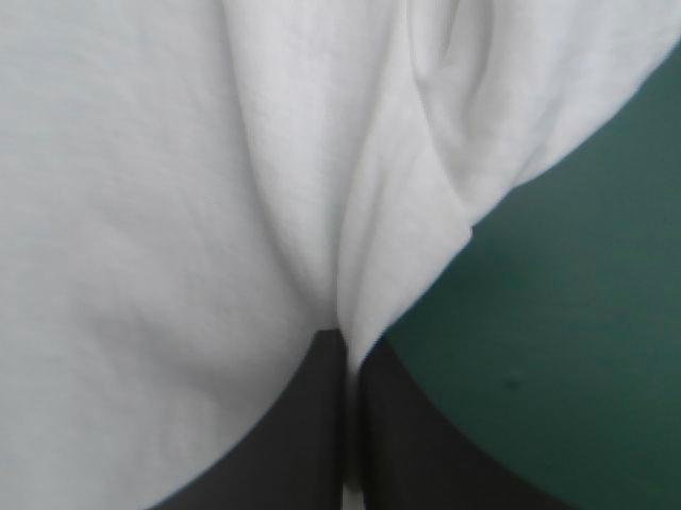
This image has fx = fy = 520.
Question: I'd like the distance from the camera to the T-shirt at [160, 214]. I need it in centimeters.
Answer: Approx. 14.4 cm

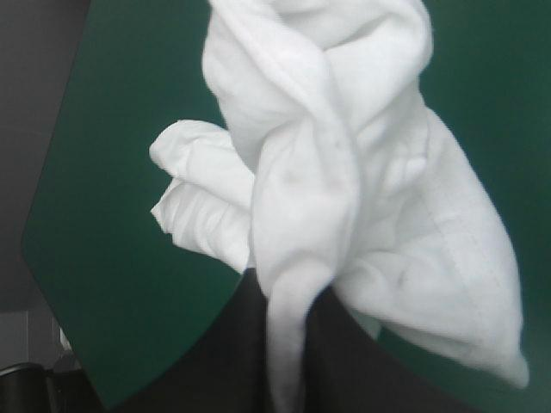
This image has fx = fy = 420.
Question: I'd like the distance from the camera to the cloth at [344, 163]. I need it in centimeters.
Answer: Approx. 11.0 cm

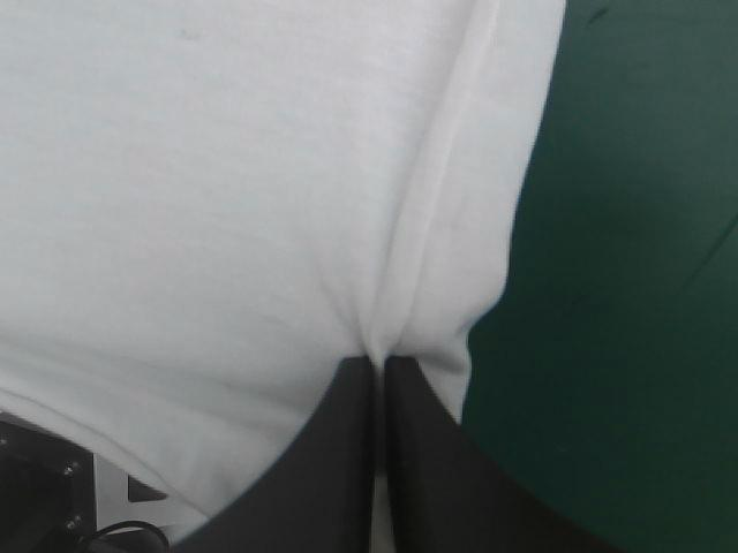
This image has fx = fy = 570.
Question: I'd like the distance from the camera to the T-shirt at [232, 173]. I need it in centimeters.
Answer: Approx. 15.5 cm

